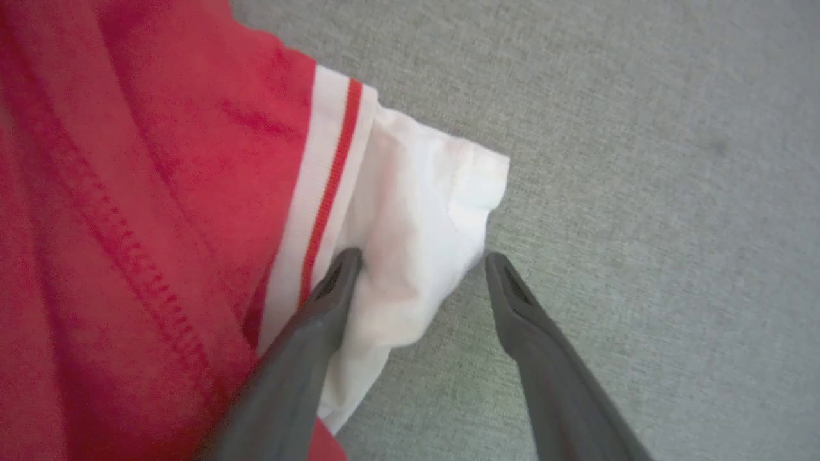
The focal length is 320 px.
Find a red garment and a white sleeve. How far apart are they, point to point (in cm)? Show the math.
Red garment: pixel (155, 114), depth: about 7.4 cm
White sleeve: pixel (431, 181), depth: about 9.2 cm
Offset in the image plane: about 7.0 cm
Depth offset = 9.2 - 7.4 = 1.8 cm
Total distance = sqrt(offset in the image plane^2 + depth offset^2) = sqrt(7.0^2 + 1.8^2) = 7.2 cm
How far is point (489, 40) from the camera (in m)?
0.102
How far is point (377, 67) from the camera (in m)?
0.095
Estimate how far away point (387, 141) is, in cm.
9.1
